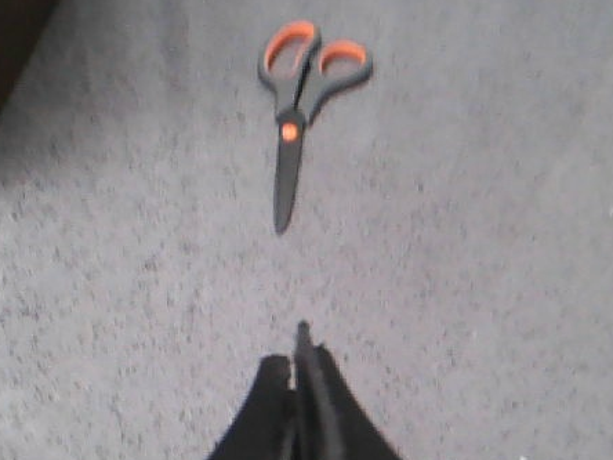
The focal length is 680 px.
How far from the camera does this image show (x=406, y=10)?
1.787 ft

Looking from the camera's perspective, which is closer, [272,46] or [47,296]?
[47,296]

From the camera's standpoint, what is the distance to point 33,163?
0.394m

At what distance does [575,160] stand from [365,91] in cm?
14.4

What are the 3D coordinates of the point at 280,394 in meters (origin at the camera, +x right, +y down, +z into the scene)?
(-0.004, 0.023, 0.096)

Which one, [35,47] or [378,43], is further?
[378,43]

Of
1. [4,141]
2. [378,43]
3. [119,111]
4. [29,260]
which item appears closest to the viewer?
[29,260]

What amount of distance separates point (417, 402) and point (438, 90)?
242 mm

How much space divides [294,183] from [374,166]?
0.054m

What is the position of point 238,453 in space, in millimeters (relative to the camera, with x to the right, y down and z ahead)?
(-8, 27, 82)

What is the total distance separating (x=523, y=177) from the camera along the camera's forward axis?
42.8 cm

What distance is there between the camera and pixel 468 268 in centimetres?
37.6

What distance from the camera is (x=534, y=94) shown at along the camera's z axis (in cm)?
48.6

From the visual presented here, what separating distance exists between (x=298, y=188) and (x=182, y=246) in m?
0.080

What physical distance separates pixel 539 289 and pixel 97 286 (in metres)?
0.233

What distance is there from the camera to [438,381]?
0.329 m

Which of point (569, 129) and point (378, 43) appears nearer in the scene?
point (569, 129)

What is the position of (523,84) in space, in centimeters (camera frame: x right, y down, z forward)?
(15.6, -10.4, 49.2)

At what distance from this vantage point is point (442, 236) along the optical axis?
1.276 feet

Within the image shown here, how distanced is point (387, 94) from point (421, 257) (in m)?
0.142

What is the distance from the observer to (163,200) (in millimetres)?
386

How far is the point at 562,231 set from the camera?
0.401 m

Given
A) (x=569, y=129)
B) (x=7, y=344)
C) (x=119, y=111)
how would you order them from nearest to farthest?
(x=7, y=344), (x=119, y=111), (x=569, y=129)
